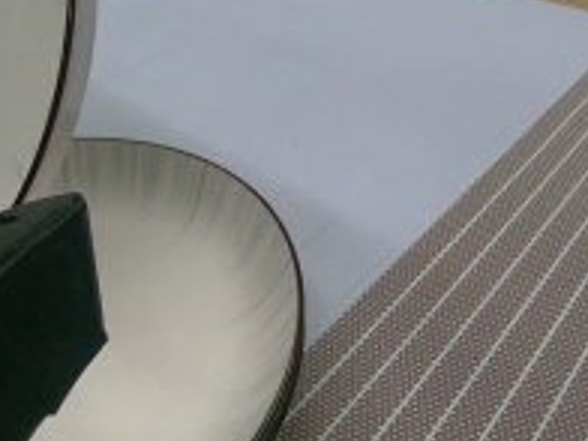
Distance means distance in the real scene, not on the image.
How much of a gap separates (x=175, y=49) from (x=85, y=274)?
1.109 feet

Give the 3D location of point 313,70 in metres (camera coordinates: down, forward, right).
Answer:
(-0.086, 0.374, 0.012)

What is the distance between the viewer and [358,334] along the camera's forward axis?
0.224 metres

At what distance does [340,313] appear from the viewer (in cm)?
23.2

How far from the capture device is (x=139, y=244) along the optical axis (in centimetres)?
24.7

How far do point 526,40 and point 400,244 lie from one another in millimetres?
207

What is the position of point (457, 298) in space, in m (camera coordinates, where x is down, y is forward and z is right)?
(0.028, 0.232, 0.059)

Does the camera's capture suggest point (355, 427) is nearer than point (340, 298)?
Yes

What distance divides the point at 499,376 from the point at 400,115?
0.163 m

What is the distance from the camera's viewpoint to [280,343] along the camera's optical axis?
7.10 inches

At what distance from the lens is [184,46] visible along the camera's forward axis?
40.7 cm

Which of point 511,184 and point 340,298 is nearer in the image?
point 340,298

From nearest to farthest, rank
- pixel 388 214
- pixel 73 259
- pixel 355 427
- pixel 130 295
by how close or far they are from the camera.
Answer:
pixel 73 259 < pixel 355 427 < pixel 130 295 < pixel 388 214

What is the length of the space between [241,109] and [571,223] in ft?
0.576

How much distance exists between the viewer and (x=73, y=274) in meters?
0.084

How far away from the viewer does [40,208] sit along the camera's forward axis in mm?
85

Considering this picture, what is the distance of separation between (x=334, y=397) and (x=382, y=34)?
0.269 meters

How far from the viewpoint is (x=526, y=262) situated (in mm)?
242

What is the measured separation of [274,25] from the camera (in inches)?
16.73

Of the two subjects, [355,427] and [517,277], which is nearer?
[355,427]

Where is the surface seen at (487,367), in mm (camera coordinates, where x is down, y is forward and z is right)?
(48, 208, 63)

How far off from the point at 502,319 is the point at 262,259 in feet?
0.282

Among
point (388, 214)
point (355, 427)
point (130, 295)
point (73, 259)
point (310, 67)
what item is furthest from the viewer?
point (310, 67)
